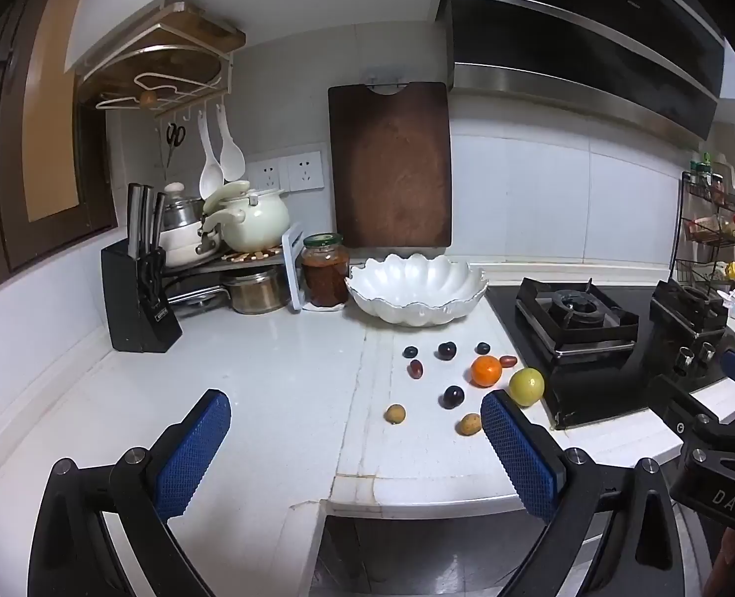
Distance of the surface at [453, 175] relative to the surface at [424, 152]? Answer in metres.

0.093

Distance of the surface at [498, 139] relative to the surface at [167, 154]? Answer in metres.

0.806

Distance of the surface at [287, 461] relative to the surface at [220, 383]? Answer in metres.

0.196

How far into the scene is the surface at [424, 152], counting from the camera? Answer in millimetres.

610

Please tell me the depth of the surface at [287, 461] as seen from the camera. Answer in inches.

11.6

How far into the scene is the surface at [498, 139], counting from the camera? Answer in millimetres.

600

